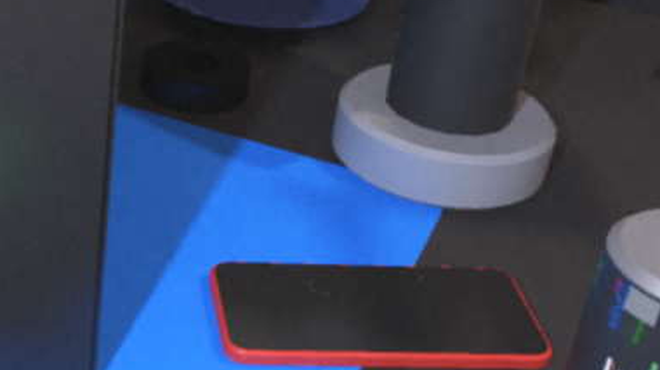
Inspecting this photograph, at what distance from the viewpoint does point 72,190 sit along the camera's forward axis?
0.485 m

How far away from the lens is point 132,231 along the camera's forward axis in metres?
0.656

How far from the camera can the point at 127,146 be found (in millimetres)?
734

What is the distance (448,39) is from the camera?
0.705m

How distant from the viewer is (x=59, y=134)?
0.472 meters
